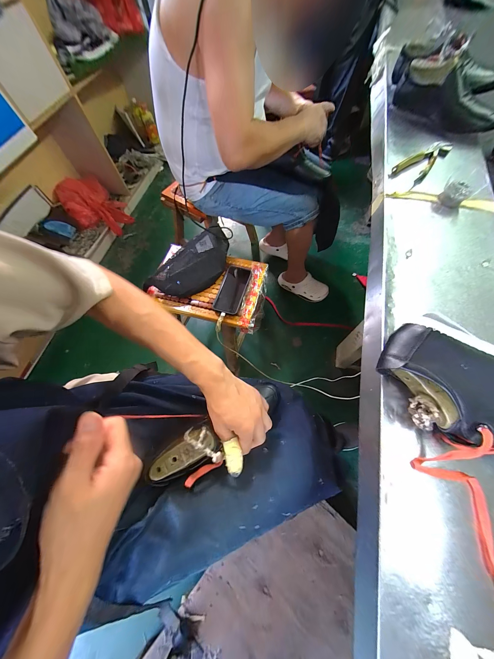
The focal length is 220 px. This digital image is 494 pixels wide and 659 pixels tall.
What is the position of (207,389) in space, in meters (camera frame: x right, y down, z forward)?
(-0.061, 0.094, 0.344)

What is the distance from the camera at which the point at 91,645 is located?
27.96 inches

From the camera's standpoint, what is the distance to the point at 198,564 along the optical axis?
329mm

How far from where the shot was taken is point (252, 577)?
683 mm

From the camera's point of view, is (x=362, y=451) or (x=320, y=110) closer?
(x=362, y=451)

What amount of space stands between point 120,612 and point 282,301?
43.94 inches

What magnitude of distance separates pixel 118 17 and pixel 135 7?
4.76 inches

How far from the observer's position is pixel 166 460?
0.35m

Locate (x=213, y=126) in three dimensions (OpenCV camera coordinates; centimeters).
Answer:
(-9.3, -56.6, 61.2)

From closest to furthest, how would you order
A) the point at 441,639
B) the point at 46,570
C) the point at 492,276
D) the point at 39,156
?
the point at 46,570 → the point at 441,639 → the point at 492,276 → the point at 39,156

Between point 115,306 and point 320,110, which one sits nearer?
point 115,306

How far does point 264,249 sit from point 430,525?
122.5 cm

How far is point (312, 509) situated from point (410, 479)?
0.65 metres

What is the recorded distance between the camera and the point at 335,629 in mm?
617

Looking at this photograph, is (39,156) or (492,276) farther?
(39,156)

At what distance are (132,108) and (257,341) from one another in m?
1.87

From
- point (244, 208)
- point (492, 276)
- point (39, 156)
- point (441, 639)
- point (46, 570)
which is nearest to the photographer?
point (46, 570)

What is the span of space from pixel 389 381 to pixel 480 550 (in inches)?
7.72

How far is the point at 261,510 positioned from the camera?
1.120 ft

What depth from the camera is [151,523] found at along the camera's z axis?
32.4cm

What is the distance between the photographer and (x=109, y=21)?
3.434 feet

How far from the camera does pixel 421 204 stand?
1.597ft

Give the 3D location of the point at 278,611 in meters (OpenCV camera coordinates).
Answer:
(0.092, 0.826, 0.644)
